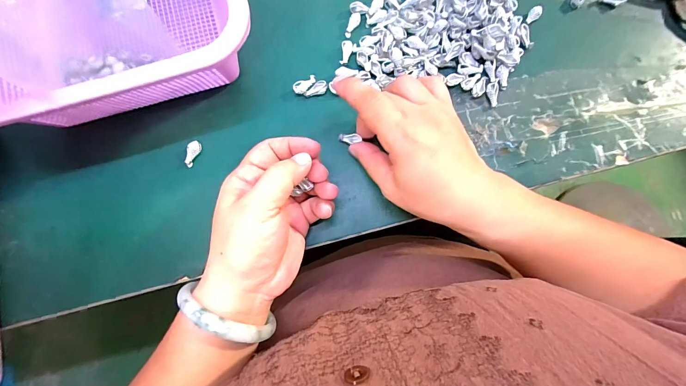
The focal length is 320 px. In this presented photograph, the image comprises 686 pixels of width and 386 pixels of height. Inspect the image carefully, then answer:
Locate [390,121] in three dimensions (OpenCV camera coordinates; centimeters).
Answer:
(3.1, -4.5, 20.2)

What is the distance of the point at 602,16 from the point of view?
0.290 meters

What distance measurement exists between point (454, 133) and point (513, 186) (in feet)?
0.210

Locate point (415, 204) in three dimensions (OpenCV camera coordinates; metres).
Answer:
(0.051, 0.008, 0.221)

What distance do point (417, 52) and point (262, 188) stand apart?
189 mm

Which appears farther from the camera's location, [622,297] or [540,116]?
[540,116]

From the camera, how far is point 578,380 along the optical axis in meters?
0.132

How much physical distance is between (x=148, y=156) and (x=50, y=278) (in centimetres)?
12.4

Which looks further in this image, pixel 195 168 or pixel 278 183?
pixel 195 168

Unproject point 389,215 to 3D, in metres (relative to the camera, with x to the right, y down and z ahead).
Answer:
(0.039, 0.019, 0.265)

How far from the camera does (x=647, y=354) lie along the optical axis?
0.452 ft

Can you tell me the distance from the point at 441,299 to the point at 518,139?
0.529ft

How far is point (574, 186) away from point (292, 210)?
1.079 metres

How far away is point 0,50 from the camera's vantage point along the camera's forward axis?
24.5cm

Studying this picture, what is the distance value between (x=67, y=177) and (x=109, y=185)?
40 mm

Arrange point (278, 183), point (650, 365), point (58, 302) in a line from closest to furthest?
point (650, 365) < point (278, 183) < point (58, 302)

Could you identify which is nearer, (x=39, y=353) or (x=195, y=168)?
(x=195, y=168)

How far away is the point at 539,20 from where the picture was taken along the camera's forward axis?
0.946 feet

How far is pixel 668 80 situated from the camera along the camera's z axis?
0.912 feet

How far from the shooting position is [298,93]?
10.99 inches

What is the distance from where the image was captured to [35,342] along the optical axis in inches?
35.86

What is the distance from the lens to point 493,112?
0.912 feet

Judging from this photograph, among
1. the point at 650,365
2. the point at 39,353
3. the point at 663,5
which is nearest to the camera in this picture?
the point at 650,365
